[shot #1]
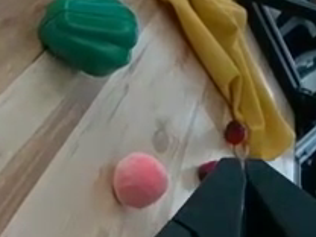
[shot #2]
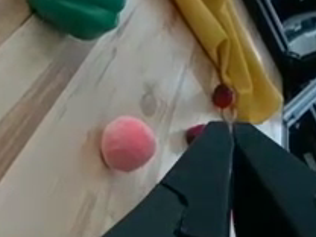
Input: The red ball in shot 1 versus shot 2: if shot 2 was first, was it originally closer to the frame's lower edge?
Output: No
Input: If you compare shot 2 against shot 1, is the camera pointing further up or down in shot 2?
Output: Down
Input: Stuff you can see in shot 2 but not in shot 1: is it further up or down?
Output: Down
